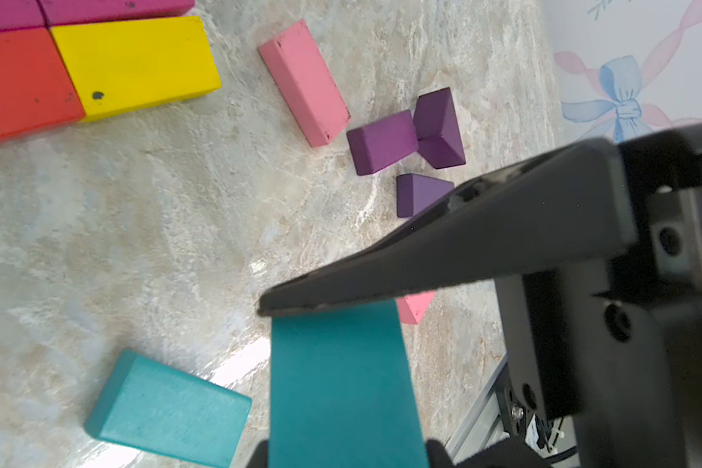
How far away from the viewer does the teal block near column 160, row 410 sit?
16.6 centimeters
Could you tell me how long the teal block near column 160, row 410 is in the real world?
6.1 centimeters
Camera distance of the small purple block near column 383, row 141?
28.1 centimeters
